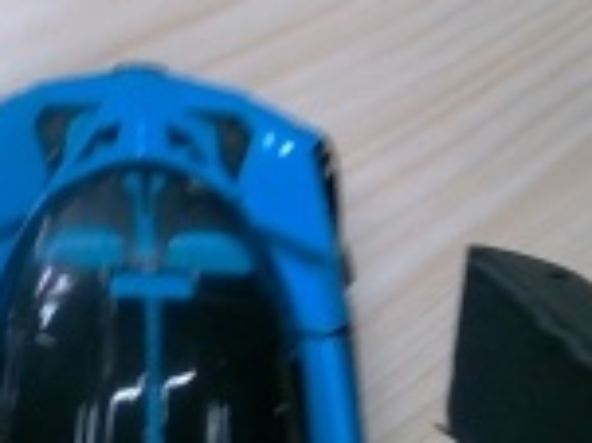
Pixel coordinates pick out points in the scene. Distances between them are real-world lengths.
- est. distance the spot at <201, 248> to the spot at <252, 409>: 24 mm
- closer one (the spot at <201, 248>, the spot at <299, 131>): the spot at <201, 248>
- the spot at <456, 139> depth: 196 mm
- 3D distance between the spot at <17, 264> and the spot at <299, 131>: 60 mm
